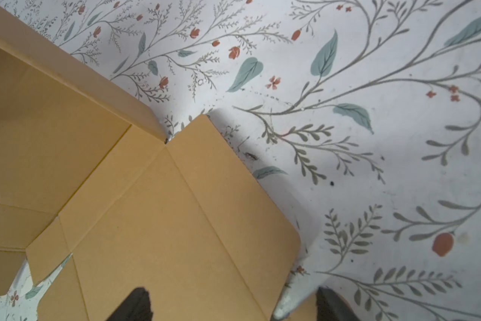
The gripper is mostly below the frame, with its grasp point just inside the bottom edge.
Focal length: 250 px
Please report the left/right offset of the box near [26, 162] from the gripper. Answer in a sentence.
The side offset from the fingertips to the box works out to 17.8 cm to the left.
Along the gripper's pointing direction, how far is the fingertip plane from the box? Answer in a sentence.
Along the gripper's pointing direction, the box lies ahead of the fingertips by 12.7 cm.
